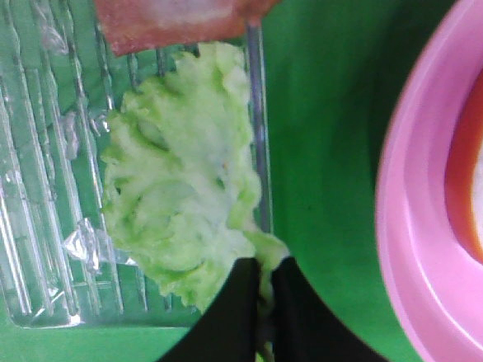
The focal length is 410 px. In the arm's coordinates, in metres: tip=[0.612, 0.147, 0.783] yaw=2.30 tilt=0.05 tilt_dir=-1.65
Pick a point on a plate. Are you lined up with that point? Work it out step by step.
Plate: pixel (462, 312)
Going straight down, the gripper lands at: (264, 217)
Error right in the image ≈ 0.081 m
Error up in the image ≈ -0.032 m
Image right, in the arm's axes = (cos(yaw), sin(yaw)) = (cos(2.30), sin(2.30)) = (-0.666, 0.746)
Image up, in the arm's axes = (-sin(yaw), cos(yaw)) = (-0.746, -0.666)
Move = error right · image right + error up · image up = 0.081 · (-0.666, 0.746) + (-0.032) · (-0.746, -0.666) = (-0.030, 0.082) m
Goal = tip + move = (0.612, 0.147) + (-0.030, 0.082) = (0.582, 0.229) m
Length of the move = √((-0.030)² + 0.082²) = 0.087 m
Lined up (within 0.02 m)? 0.087 ≥ 0.02, so no
